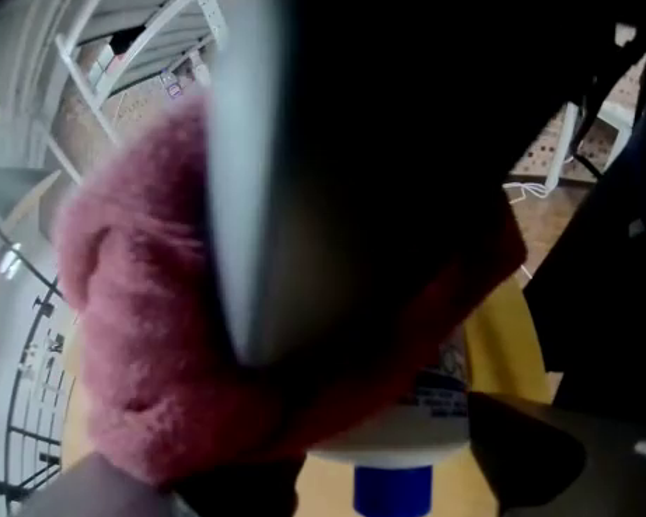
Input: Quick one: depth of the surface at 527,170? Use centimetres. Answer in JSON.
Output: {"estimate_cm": 101.9}
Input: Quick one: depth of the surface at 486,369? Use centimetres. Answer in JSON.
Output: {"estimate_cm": 8.8}
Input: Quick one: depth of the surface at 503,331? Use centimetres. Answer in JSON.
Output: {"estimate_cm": 9.6}
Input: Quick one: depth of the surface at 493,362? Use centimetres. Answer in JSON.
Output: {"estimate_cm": 8.8}
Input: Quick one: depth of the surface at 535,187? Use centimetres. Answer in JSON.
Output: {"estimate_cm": 101.1}
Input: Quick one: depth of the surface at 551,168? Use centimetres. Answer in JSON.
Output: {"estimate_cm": 88.3}
